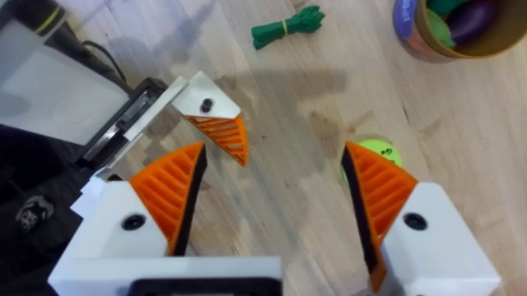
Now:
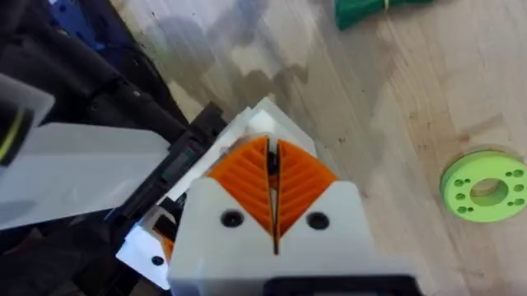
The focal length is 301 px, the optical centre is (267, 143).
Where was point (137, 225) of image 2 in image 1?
[95, 176]
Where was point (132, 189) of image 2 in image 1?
[99, 127]
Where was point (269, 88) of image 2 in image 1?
hidden
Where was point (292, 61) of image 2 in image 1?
[222, 73]
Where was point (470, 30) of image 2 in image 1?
[342, 51]
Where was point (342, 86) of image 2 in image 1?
[260, 92]
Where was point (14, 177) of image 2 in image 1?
[35, 68]
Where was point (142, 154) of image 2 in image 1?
[113, 90]
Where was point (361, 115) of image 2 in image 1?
[276, 115]
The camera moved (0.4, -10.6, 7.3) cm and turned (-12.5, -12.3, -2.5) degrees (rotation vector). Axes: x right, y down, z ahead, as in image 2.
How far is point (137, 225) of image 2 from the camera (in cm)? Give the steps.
Match in image 1: (95, 176)
Lens distortion: small
Corrected for the turn = (95, 176) rotated by (12.5, 12.3, 2.5) degrees = (172, 104)
Disparity in y = 104 - 225 = -121 px
Pixels from centre = 104 - 143 = -39 px
Depth = (focal length * move down - pixels from centre * move ahead) / disparity = (301 * (-10.6) - (-39) * 7.3) / (-121) = (-3190.6 - (-284.7)) / (-121) = -2905.9 / (-121) = 24.0 cm
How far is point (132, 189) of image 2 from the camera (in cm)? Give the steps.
Match in image 1: (99, 127)
Lens distortion: small
Corrected for the turn = (99, 127) rotated by (12.5, 12.3, 2.5) degrees = (174, 58)
Disparity in y = 58 - 189 = -131 px
Pixels from centre = 58 - 143 = -85 px
Depth = (focal length * move down - pixels from centre * move ahead) / disparity = (301 * (-10.6) - (-85) * 7.3) / (-131) = (-3190.6 - (-620.5)) / (-131) = -2570.1 / (-131) = 19.6 cm
